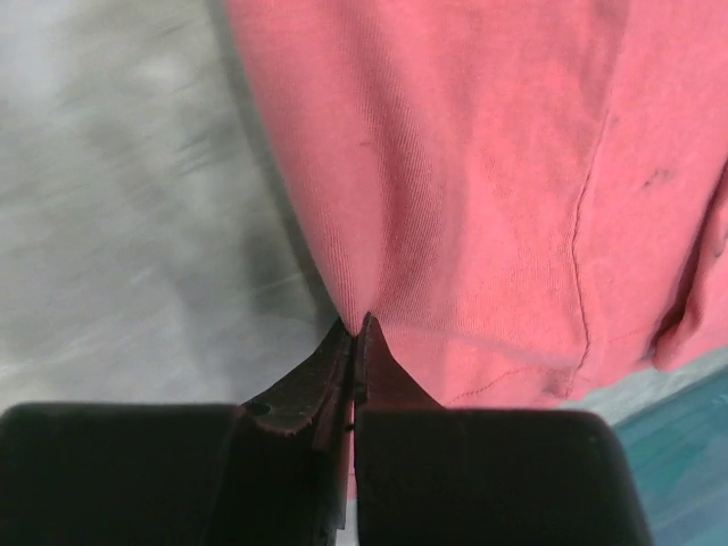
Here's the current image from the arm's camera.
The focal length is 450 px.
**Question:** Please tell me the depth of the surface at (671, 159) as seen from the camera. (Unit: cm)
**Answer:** Estimated at 17.2 centimeters.

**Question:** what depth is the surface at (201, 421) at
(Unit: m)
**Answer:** 0.033 meters from the camera.

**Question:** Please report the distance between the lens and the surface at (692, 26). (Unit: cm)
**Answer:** Maybe 14.4 centimeters.

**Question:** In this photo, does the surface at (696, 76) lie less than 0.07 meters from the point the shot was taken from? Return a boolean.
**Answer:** False

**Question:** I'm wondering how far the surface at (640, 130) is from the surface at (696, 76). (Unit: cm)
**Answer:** About 2.5 centimeters, straight-line.

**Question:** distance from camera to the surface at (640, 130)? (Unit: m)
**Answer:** 0.159 meters.

